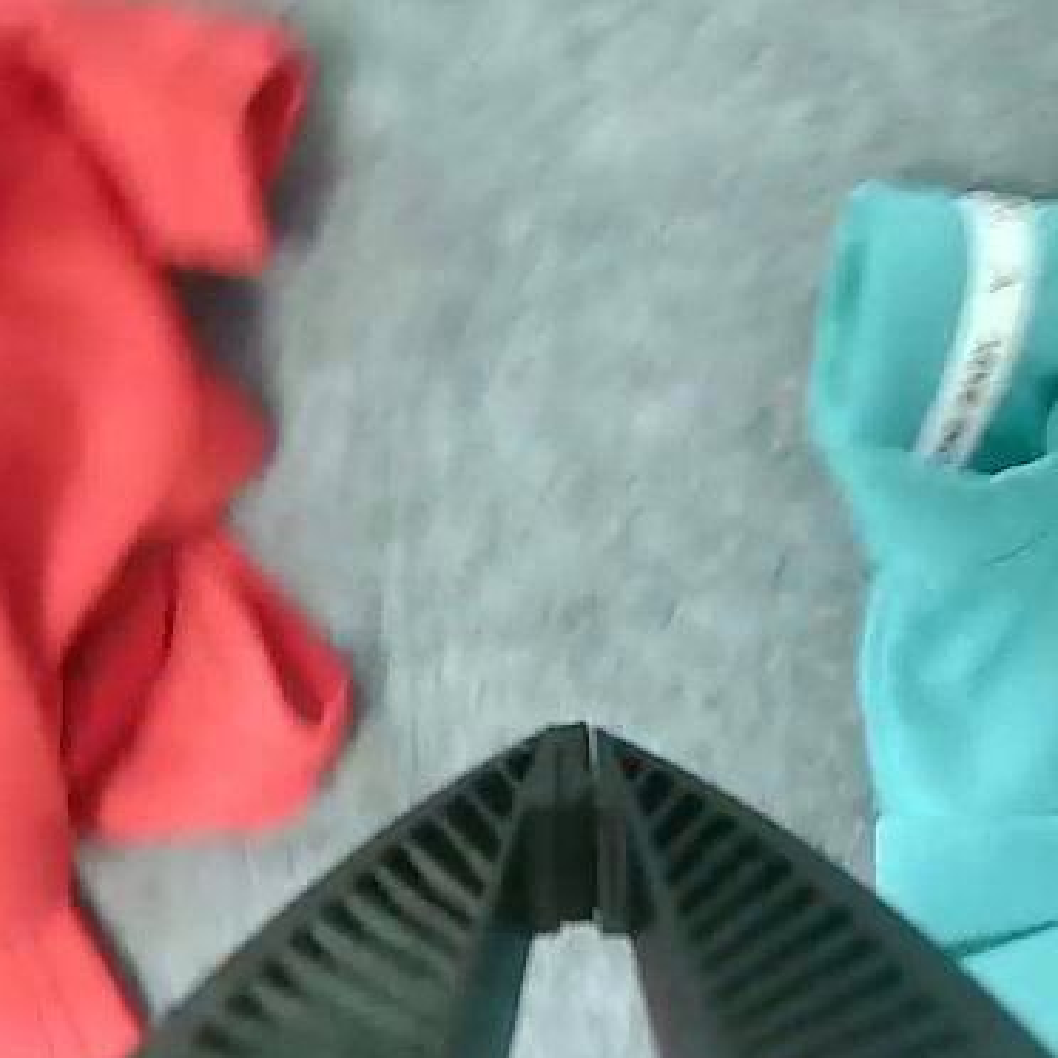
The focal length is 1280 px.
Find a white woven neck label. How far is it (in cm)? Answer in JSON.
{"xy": [996, 223], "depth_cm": 22.1}
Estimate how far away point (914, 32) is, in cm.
25.5
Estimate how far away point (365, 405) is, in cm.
26.5
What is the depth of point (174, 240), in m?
0.244
